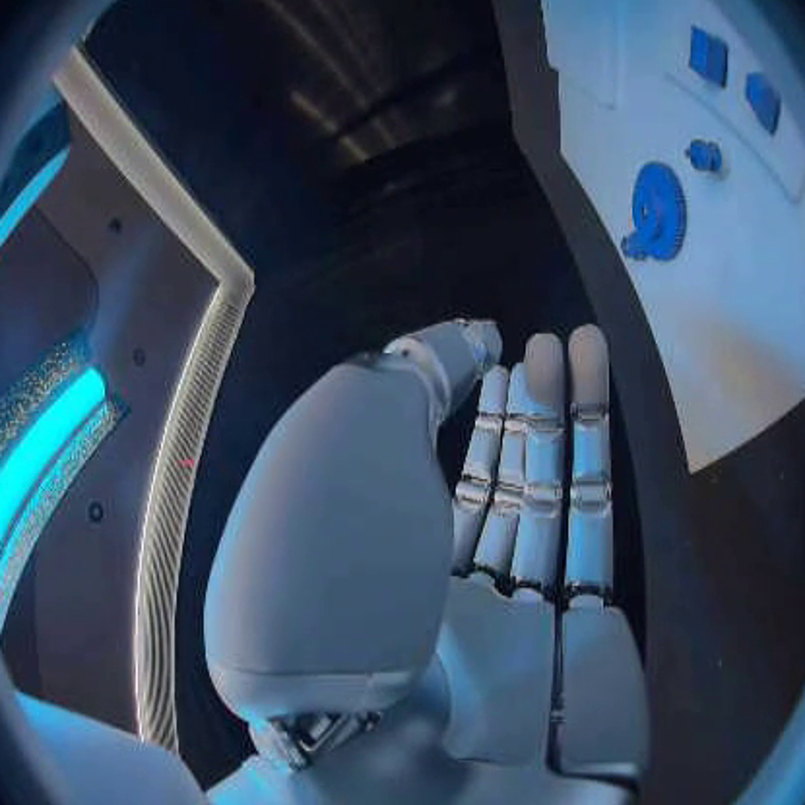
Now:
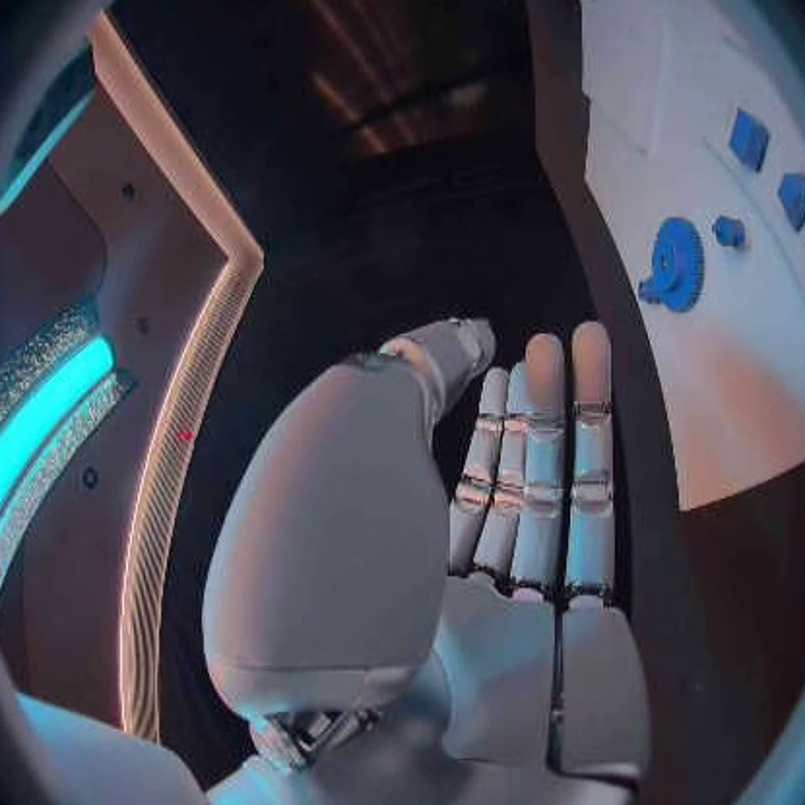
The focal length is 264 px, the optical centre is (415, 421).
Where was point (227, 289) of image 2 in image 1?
[221, 312]
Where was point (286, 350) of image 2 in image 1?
[281, 365]
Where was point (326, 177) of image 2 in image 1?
[311, 191]
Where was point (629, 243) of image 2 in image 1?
[609, 203]
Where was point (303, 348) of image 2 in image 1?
[298, 361]
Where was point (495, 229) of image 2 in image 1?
[481, 222]
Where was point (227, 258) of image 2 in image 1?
[218, 282]
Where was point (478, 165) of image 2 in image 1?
[460, 162]
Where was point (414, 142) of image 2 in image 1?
[394, 145]
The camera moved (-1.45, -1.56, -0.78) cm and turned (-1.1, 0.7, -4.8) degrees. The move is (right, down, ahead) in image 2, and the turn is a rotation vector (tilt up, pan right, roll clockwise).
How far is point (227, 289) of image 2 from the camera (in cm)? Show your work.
Same point in image 1: (221, 312)
Lens distortion: too large to triangulate
Depth by eye ≈ 139.1 cm
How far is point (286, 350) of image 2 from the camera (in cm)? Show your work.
Same point in image 1: (281, 365)
Lens distortion: too large to triangulate
Depth by eye ≈ 112.1 cm
